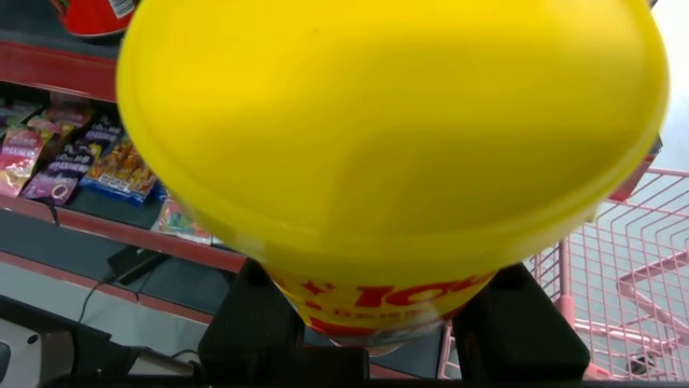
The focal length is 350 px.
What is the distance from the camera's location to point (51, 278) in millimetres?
1163

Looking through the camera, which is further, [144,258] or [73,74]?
[144,258]

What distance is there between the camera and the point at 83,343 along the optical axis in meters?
0.332

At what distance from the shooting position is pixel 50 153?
2.655ft

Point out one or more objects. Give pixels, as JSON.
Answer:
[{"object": "pink cart", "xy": [635, 291]}]

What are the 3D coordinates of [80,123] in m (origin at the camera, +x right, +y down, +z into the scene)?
(-0.632, -0.171, 0.843)

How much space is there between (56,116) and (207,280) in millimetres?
574

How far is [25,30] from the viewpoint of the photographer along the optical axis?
354 mm

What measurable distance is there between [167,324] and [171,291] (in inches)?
4.31

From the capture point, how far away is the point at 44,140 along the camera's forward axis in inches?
31.68

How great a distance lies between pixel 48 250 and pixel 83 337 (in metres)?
1.069

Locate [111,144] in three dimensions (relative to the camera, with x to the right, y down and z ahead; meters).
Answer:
(-0.521, -0.111, 0.789)

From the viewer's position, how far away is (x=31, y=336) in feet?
1.065

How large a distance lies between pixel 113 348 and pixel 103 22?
11.84 inches

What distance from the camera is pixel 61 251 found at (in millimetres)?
1128

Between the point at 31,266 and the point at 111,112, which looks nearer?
the point at 111,112

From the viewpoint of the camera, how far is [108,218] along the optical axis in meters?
0.718

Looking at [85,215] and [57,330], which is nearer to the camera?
[57,330]
